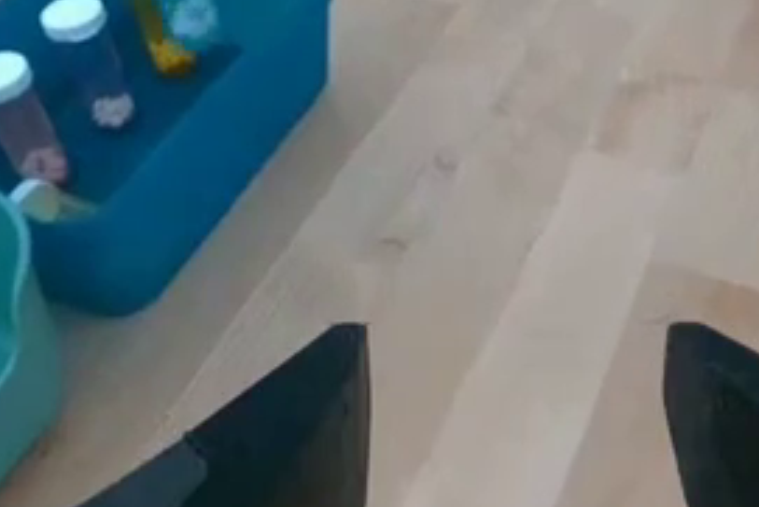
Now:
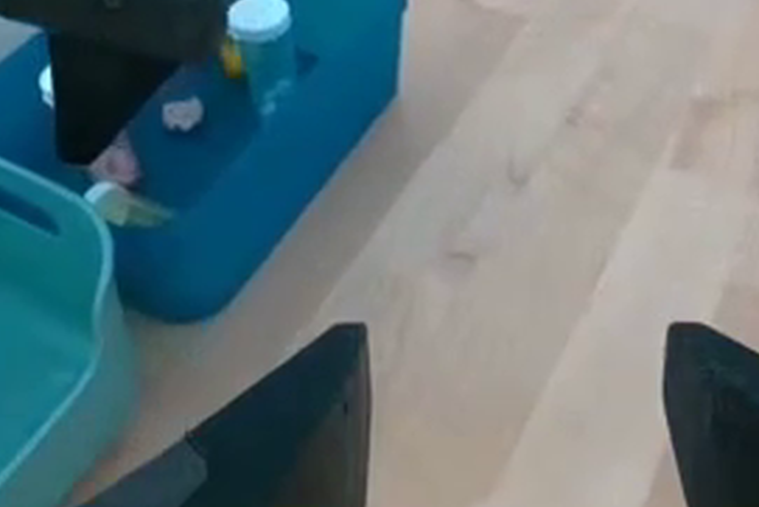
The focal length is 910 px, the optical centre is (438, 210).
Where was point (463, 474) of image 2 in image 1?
[390, 455]
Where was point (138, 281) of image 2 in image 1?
[67, 277]
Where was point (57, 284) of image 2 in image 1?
out of view
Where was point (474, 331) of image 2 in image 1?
[402, 315]
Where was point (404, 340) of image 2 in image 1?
hidden
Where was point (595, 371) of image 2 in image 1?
[520, 350]
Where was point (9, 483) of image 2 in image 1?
out of view
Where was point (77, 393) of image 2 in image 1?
out of view
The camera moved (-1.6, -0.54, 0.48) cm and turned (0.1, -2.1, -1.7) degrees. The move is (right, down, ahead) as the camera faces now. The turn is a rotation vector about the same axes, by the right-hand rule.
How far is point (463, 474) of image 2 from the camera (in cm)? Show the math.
In image 1: (390, 455)
Lens distortion: small
Corrected for the turn = (390, 455) rotated by (-0.1, 2.1, 1.7) degrees = (416, 455)
Parallax in x = 416 - 463 = -47 px
Pixels from centre = 416 - 438 = -22 px
Depth = (focal length × move right - pixels from centre × move ahead) / parallax = (910 × (-1.6) - (-22) × 0.48) / (-47) = (-1456 - (-10.56)) / (-47) = -1445.44 / (-47) = 30.8 cm
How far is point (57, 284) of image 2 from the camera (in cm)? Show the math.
In image 1: out of view, so can't triangulate
Estimated depth ≈ 33.7 cm
